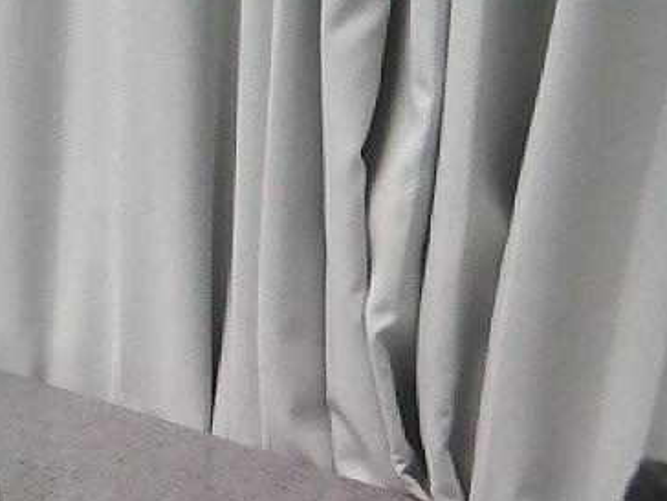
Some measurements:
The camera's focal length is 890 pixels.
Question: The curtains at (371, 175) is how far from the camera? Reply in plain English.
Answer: Somewhere near 63.5 centimeters.

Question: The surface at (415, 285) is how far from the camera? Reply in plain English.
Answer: Somewhere near 63.1 centimeters.

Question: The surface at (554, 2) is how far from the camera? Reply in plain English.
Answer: Somewhere near 59.9 centimeters.

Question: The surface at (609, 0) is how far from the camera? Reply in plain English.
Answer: Somewhere near 56.0 centimeters.

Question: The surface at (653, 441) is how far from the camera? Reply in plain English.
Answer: Somewhere near 61.1 centimeters.

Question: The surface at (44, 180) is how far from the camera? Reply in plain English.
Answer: Somewhere near 82.7 centimeters.

